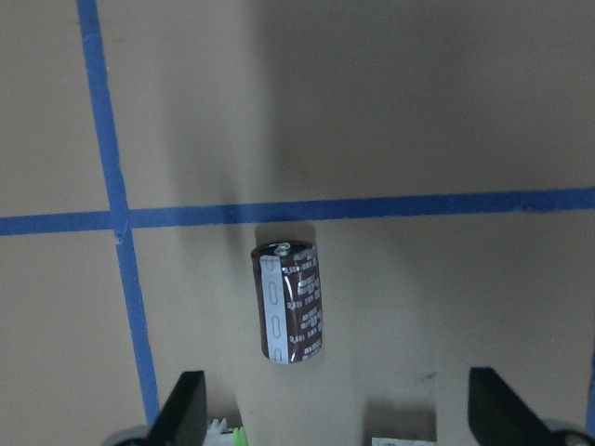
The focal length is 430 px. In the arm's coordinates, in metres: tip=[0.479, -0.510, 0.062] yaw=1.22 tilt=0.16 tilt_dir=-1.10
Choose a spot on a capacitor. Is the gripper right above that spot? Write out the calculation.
Capacitor: pixel (287, 302)
Where the gripper would land: (336, 311)
Gap right in the picture ≈ -0.021 m
Gap up in the picture ≈ 0.017 m
Picture right, in the arm's axes = (cos(yaw), sin(yaw)) = (cos(1.22), sin(1.22)) = (0.344, 0.939)
Picture up, in the arm's axes = (-sin(yaw), cos(yaw)) = (-0.939, 0.344)
Move = gap right × picture right + gap up × picture up = -0.021 × (0.344, 0.939) + 0.017 × (-0.939, 0.344) = (-0.023, -0.014) m
Goal = tip + move = (0.479, -0.510) + (-0.023, -0.014) = (0.456, -0.524) m
Distance to move = √((-0.023)² + (-0.014)²) = 0.027 m
Lined up (within 0.02 m)? 0.027 ≥ 0.02, so no
